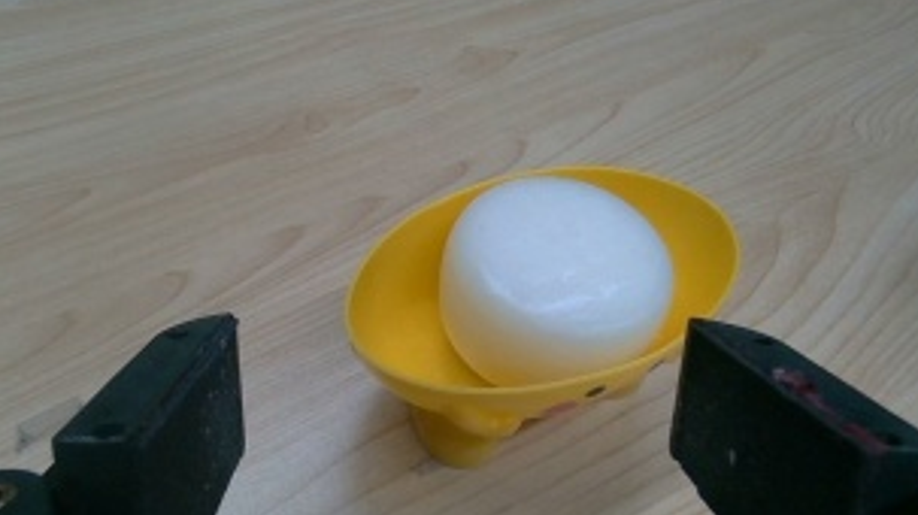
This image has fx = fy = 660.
> What's the grasp width for the white ball? Tell me briefly.
About 64 mm, judging by the image.
> From this vantage point, how far off is the white ball? Tell me briefly.
Its depth is about 175 mm.
> Depth of the small yellow bowl from the viewer? Tell me briefly.
Depth: 172 mm.
